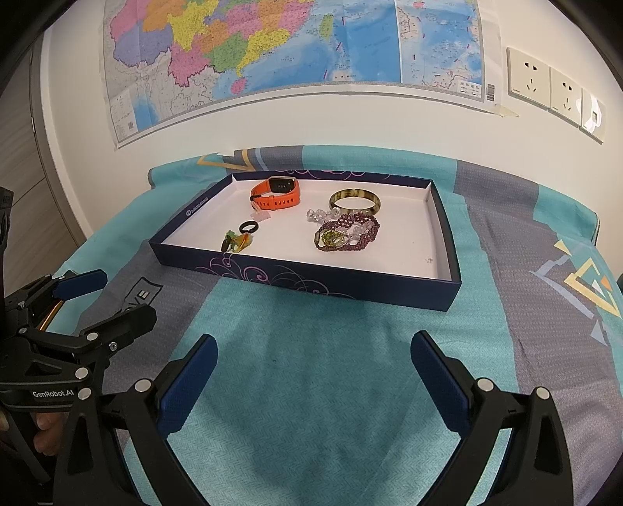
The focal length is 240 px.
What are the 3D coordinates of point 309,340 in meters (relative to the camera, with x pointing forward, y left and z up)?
(0.158, 0.002, -0.048)

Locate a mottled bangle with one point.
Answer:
(354, 201)

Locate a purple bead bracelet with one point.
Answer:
[351,232]

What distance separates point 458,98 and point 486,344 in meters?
0.342

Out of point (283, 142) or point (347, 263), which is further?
point (283, 142)

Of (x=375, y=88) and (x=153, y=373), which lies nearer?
(x=153, y=373)

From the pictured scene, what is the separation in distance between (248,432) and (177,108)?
0.584 meters

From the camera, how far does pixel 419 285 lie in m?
0.150

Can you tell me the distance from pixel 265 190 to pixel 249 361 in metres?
0.253

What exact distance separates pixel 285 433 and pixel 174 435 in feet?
0.247

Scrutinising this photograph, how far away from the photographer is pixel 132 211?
15.22 inches

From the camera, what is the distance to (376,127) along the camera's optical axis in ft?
1.049

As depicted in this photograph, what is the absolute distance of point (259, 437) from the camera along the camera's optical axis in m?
0.110

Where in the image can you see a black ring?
(249, 227)

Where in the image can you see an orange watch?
[277, 192]

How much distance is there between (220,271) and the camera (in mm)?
207

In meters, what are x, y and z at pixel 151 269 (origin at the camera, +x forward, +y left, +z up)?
(0.233, 0.187, 0.000)

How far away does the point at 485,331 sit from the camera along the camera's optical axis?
0.462 ft

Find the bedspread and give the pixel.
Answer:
(526, 273)

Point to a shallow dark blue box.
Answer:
(312, 278)

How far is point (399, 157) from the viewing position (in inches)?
12.83

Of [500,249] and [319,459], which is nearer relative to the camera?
[319,459]

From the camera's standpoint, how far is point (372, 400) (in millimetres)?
122
